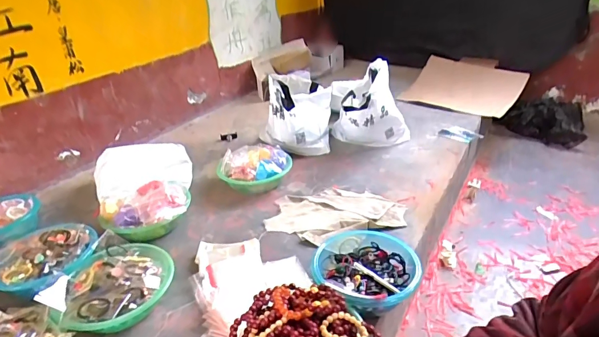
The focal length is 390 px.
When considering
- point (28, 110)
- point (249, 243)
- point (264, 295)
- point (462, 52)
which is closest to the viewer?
point (264, 295)

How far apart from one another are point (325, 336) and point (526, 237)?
954 mm

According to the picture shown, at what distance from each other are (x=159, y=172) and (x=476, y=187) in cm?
121.6

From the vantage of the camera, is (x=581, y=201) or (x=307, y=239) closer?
(x=307, y=239)

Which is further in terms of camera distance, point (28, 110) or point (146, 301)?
point (28, 110)

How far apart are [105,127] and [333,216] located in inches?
39.37

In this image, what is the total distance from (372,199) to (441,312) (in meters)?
0.354

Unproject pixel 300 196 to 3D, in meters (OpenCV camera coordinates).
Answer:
(0.004, 0.086, 1.217)

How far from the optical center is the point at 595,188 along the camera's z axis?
152.0 centimetres

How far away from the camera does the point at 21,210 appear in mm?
1116

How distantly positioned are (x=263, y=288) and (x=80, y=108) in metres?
1.066

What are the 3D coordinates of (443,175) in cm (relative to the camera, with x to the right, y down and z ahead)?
(47.2, 2.3, 128.6)

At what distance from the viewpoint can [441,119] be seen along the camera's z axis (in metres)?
1.703

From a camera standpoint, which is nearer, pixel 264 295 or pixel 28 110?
pixel 264 295

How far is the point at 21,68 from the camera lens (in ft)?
4.145

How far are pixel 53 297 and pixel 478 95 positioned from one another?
185.1 cm

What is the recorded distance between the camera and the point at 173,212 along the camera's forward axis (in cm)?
105.6

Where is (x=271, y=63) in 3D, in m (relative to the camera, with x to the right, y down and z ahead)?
(-0.167, -0.618, 2.316)

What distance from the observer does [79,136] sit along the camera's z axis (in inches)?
57.03

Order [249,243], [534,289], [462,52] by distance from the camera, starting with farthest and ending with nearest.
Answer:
[462,52], [534,289], [249,243]

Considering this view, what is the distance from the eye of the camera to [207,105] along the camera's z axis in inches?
78.72

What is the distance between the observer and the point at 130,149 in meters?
1.420

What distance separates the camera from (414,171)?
4.304 feet
